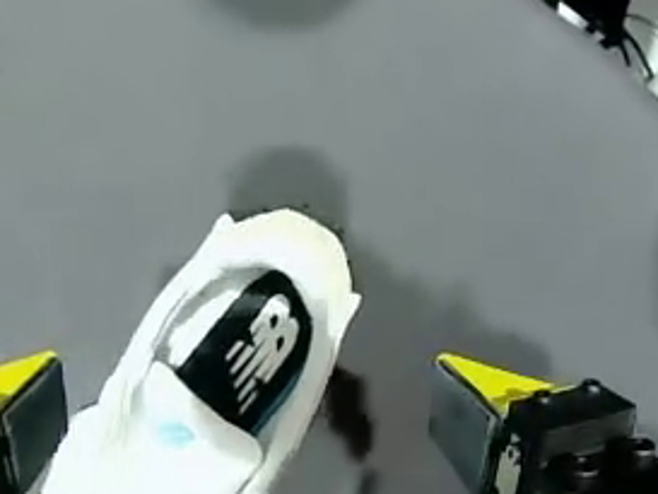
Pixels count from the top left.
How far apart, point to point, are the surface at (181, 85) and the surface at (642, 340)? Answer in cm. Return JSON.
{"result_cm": 37}
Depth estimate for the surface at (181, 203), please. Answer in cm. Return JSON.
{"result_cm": 29}
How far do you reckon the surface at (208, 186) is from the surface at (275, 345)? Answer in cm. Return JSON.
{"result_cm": 10}
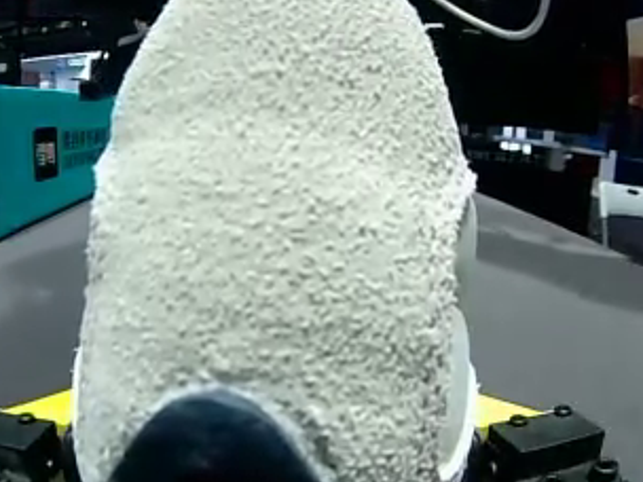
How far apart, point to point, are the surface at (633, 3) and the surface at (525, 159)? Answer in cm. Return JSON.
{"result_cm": 261}
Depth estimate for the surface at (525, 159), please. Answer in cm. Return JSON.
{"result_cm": 257}
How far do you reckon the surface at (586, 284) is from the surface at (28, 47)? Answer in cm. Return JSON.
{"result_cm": 578}
